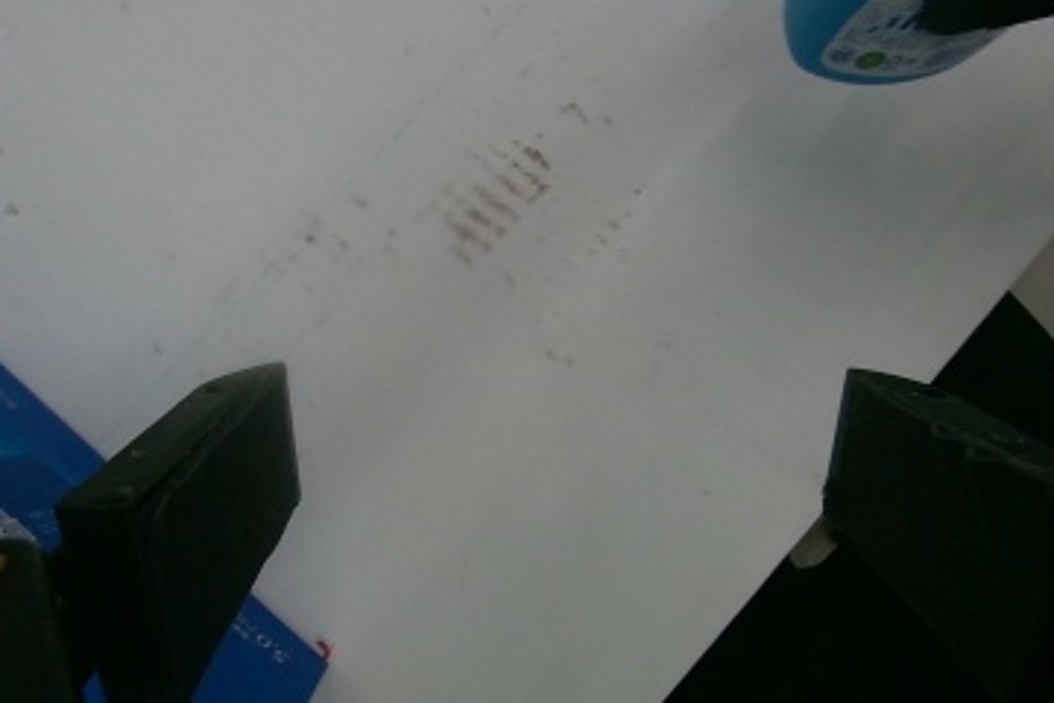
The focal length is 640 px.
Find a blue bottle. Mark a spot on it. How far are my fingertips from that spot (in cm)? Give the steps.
Where the fingertips would meet: pixel (549, 394), depth: about 11.4 cm
Blue bottle: pixel (859, 42), depth: about 24.9 cm
Ahead = object depth - fingertip depth = 24.9 - 11.4 = 13.5 cm
Right of the fingertips: about 13.4 cm
Down from the fingertips: about -13.0 cm
Distance = sqrt(ahead^2 + right^2 + down^2) = sqrt(13.5^2 + 13.4^2 + (-13.0)^2) = 23.0 cm
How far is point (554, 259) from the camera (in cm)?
33.4
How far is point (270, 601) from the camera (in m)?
0.314
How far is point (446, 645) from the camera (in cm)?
31.8
